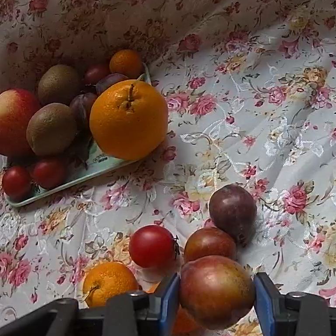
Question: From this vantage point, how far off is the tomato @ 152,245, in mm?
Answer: 225 millimeters.

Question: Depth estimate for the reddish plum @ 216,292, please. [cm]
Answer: 11.3 centimeters.

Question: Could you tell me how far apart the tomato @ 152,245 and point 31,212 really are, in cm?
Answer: 15.5 centimeters.

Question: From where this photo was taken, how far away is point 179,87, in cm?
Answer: 33.3 centimeters.

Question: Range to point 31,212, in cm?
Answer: 31.0 centimeters.

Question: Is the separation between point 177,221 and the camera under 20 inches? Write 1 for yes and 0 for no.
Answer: 1

